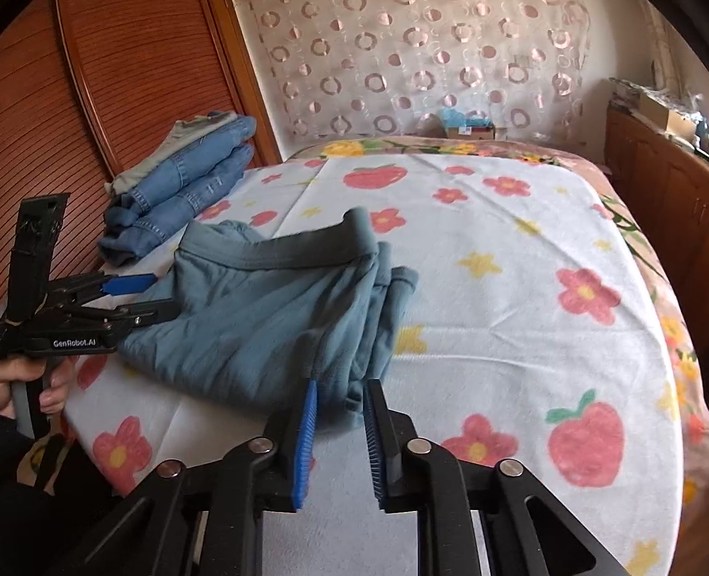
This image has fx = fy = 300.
The distance from the point at (434, 554) to the flowered bedspread @ (513, 281) is 21.8 cm.
The point at (389, 417) lies at roughly 8.9 cm from the camera.
The depth of the flowered bedspread @ (513, 281) is 22.0 cm.
The distance from the camera to the point at (159, 420) is 17.3 cm.
